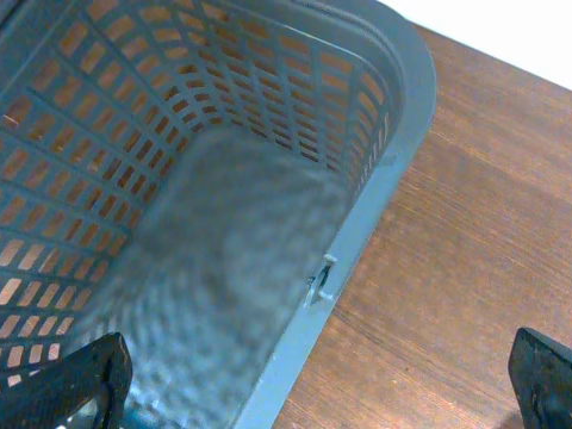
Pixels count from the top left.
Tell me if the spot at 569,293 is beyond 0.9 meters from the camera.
no
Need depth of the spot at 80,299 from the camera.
0.470 meters
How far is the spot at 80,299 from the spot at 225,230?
0.183 meters
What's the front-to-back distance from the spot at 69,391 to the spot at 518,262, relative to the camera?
0.366 meters
